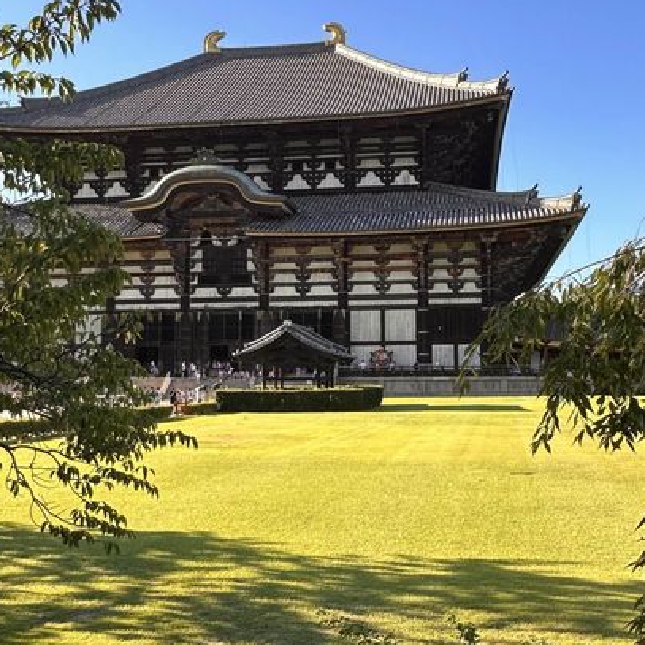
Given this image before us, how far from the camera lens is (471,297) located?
31.9 metres

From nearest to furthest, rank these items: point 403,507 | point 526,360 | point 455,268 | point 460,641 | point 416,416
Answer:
1. point 526,360
2. point 460,641
3. point 403,507
4. point 416,416
5. point 455,268

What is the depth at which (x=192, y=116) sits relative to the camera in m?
35.9

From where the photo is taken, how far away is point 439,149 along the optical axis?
34526 mm

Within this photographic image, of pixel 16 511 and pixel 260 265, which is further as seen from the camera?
pixel 260 265

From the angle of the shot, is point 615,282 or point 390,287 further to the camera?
point 390,287

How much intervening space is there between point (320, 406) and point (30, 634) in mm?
19952

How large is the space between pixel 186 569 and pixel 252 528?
169 cm

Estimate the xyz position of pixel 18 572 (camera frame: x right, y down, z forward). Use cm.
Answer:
(-296, 243, 783)

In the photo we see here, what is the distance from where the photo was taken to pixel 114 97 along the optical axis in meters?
40.2

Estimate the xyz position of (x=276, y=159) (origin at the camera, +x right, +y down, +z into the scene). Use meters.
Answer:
(-2.07, -7.38, 35.29)

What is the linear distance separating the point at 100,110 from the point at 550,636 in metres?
37.2

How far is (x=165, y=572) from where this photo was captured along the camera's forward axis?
7693mm

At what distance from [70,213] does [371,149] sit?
30838 mm

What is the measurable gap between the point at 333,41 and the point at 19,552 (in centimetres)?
3856

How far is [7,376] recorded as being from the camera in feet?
15.6

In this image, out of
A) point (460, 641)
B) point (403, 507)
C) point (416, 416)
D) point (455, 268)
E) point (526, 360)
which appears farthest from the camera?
point (455, 268)

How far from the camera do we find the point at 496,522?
944 cm

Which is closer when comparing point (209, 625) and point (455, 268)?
point (209, 625)

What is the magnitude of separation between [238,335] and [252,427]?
13887 millimetres

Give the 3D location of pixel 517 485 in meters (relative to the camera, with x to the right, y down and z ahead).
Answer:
(2.86, 2.39, 11.65)

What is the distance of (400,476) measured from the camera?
12593mm

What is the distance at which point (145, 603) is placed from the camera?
22.5 feet
